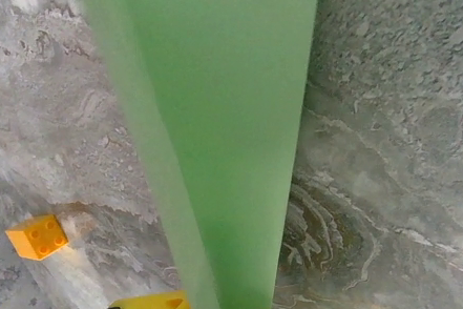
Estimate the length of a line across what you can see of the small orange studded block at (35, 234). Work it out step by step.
Real size ≈ 3.9 cm
Opposite edges: (28, 220), (46, 256)
Size in pixels = sqrt((46 - 28)^2 + (256 - 220)^2) = 40 px
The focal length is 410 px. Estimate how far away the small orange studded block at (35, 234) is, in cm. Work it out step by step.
Depth = focal length * real size / size in pixels = 410 * 3.9 / 40 = 40.0 cm
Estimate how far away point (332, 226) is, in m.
0.145
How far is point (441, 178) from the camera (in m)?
0.109
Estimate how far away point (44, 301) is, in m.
0.659
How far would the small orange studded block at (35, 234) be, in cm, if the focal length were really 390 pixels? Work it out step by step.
Depth = focal length * real size / size in pixels = 390 * 3.9 / 40 = 38.0 cm
